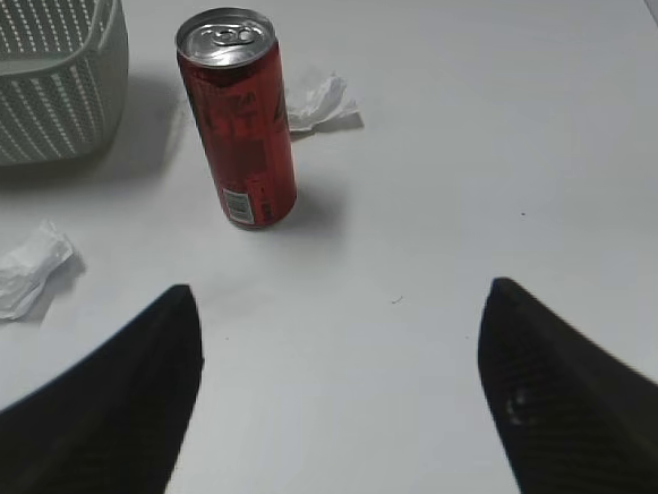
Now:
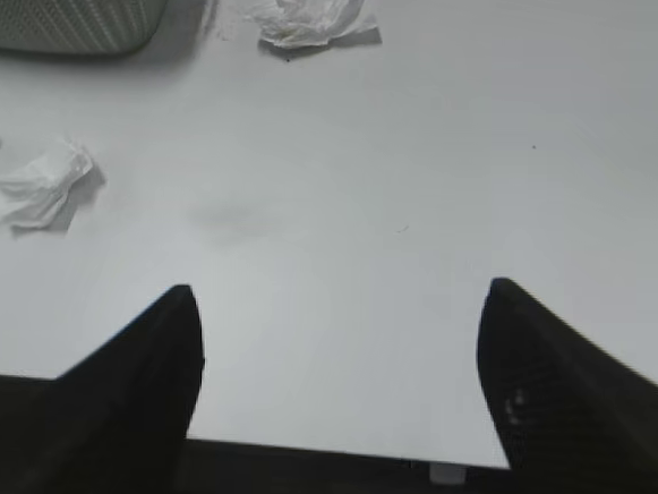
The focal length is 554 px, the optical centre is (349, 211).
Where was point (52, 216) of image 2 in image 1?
[28, 306]
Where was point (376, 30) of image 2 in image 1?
[357, 114]
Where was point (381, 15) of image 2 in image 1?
[361, 100]
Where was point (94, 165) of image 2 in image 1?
[74, 253]
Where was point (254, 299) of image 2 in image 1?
[240, 384]
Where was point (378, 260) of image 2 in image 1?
[371, 334]
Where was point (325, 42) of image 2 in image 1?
[309, 128]
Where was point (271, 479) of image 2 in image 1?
out of view
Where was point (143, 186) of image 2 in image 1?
[124, 271]
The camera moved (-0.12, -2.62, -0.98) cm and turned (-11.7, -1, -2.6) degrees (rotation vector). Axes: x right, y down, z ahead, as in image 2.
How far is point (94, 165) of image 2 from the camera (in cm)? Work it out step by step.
In image 1: (74, 253)
Lens distortion: small
Corrected for the turn = (74, 253) rotated by (11.7, 1, 2.6) degrees = (85, 127)
Parallax in y = 127 - 165 = -38 px
Pixels from centre = 127 - 211 = -84 px
Depth = (focal length · move down - pixels from centre · move ahead) / parallax = (554 · (-2.62) - (-84) · (-0.98)) / (-38) = (-1451.48 - 82.32) / (-38) = -1533.8 / (-38) = 40.4 cm
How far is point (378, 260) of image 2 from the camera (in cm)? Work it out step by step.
In image 1: (371, 334)
Lens distortion: small
Corrected for the turn = (371, 334) rotated by (11.7, 1, 2.6) degrees = (377, 220)
Parallax in y = 220 - 260 = -40 px
Pixels from centre = 220 - 211 = 9 px
Depth = (focal length · move down - pixels from centre · move ahead) / parallax = (554 · (-2.62) - 9 · (-0.98)) / (-40) = (-1451.48 - (-8.82)) / (-40) = -1442.66 / (-40) = 36.1 cm
